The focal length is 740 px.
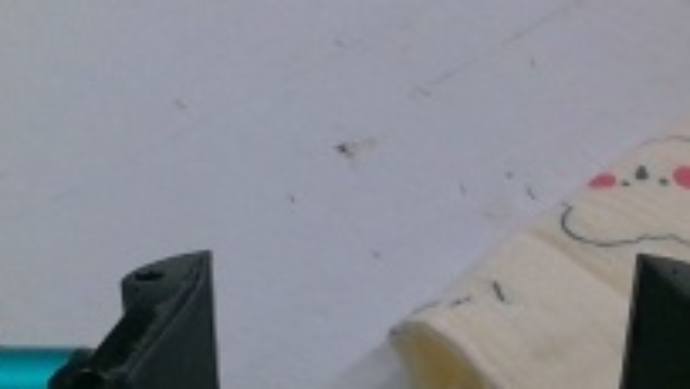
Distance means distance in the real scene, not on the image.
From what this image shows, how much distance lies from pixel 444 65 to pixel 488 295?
0.129 meters

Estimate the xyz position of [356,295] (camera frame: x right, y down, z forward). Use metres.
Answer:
(0.003, 0.027, 0.196)

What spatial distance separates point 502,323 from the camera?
156 mm

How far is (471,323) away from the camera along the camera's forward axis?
15.5 cm

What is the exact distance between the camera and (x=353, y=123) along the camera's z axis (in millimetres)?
247

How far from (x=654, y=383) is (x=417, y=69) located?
191mm

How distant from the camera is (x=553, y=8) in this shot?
1.004 feet

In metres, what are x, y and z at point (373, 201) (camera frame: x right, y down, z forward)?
(0.009, 0.002, 0.221)

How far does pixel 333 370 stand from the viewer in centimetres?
17.9

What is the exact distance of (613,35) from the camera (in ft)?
0.965

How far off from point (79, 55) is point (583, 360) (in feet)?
0.655

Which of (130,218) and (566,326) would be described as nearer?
(566,326)

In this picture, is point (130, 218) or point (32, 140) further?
point (32, 140)

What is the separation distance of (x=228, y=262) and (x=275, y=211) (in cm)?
2.3

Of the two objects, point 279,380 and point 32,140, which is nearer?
point 279,380

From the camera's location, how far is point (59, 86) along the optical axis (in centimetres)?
25.2

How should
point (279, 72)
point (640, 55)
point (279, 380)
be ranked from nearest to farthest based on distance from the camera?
1. point (279, 380)
2. point (279, 72)
3. point (640, 55)

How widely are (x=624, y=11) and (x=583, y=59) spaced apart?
4.3 centimetres

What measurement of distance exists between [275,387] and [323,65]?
13.1 centimetres

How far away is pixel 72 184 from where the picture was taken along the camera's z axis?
8.63 inches

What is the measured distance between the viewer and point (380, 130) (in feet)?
0.804

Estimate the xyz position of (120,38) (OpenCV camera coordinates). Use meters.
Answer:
(-0.081, -0.055, 0.272)

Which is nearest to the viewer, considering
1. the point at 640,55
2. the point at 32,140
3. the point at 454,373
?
the point at 454,373
